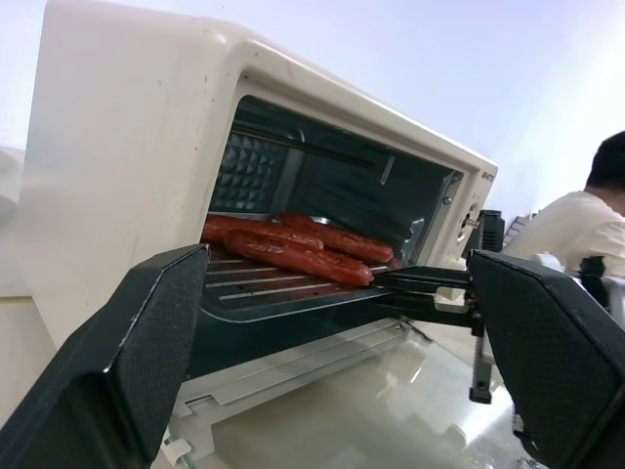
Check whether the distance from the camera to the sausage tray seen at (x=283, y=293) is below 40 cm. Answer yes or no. yes
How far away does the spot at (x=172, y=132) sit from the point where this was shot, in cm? 14.4
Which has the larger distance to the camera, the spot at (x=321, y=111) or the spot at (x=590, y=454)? spot at (x=321, y=111)
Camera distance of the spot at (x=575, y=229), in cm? 102.7
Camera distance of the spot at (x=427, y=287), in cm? 31.0
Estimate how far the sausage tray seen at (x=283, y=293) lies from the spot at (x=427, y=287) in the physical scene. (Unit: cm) 13.3
